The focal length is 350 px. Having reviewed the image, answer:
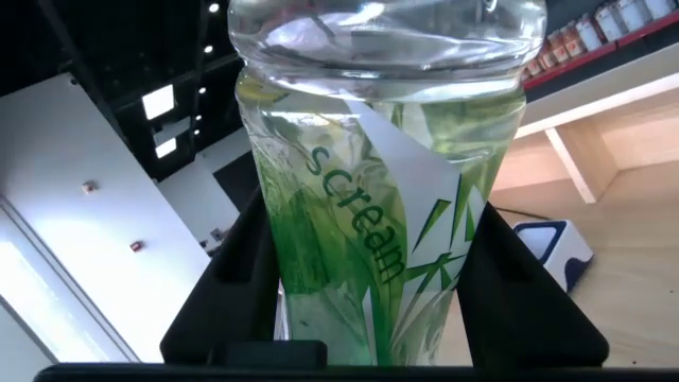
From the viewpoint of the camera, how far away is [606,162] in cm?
61.2

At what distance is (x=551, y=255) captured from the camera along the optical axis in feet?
1.484

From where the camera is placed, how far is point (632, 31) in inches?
59.97

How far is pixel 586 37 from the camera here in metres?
1.650

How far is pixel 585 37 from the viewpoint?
1653 millimetres

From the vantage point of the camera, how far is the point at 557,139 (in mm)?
576

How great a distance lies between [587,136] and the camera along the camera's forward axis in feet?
1.969

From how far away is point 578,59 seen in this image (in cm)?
169.9

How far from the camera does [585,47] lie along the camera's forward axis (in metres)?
1.680
